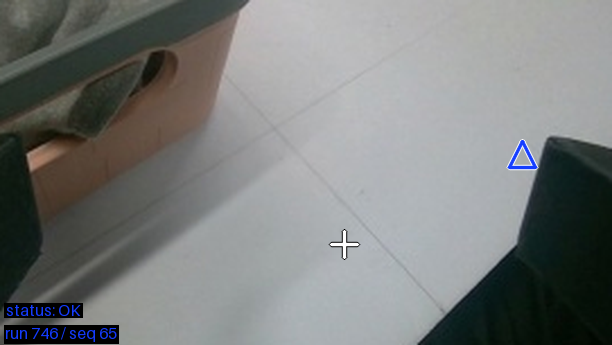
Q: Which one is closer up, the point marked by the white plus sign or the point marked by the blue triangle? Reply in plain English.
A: Looks like the point marked by the white plus sign.
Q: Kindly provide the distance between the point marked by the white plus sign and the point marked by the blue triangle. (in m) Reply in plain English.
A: I get 0.109 m.
